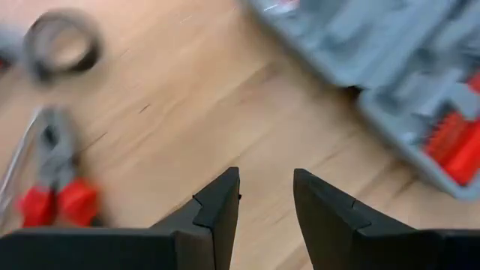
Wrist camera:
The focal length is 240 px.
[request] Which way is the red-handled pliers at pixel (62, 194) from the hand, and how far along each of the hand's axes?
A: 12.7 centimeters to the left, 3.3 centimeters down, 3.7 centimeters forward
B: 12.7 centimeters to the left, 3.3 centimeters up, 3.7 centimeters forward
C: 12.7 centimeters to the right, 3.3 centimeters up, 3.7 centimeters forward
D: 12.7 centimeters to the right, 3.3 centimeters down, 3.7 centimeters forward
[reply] A
